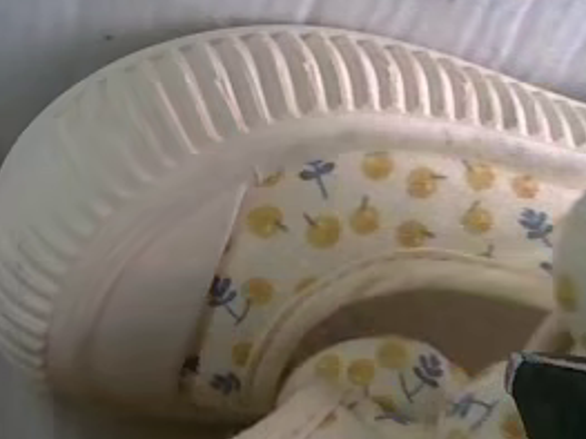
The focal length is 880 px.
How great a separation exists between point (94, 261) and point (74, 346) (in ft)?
0.061

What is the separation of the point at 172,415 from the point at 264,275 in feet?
0.132

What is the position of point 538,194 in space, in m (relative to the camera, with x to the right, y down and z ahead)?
(0.041, -0.004, 0.156)

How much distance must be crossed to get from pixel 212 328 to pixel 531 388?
0.065 metres

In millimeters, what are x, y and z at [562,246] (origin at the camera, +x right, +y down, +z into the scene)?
(35, 4, 119)

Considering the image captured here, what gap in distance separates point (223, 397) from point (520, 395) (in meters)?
0.067

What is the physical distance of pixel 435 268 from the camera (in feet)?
0.479

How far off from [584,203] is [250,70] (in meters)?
0.058

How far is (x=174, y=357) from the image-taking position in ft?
0.512

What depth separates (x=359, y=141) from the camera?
0.147m

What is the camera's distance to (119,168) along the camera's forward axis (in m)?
0.141

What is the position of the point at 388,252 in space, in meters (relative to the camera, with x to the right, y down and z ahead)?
(0.015, 0.006, 0.146)

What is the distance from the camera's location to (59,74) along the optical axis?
15.5 centimetres

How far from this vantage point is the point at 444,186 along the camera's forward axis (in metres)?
0.150

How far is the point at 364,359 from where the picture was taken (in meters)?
0.144

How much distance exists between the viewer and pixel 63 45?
151mm

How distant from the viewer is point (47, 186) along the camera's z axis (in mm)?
145

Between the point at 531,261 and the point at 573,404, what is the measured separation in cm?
5.9
